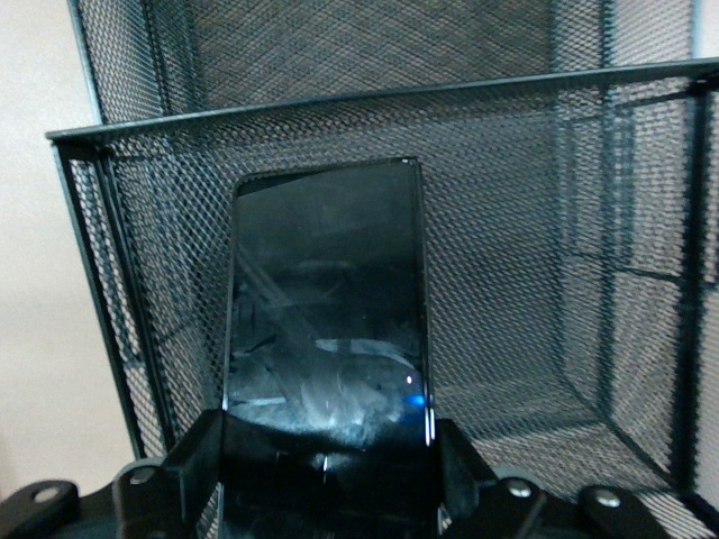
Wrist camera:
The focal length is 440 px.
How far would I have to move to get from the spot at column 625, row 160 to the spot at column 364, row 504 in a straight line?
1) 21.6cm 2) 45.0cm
1) 21.6cm
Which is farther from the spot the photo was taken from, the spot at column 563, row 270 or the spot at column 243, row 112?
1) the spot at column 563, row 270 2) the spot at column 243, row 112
1) the spot at column 563, row 270
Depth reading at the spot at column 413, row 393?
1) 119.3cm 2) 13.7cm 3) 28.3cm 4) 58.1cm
2) 13.7cm
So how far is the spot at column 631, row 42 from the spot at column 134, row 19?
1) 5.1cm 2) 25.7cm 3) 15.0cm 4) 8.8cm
2) 25.7cm
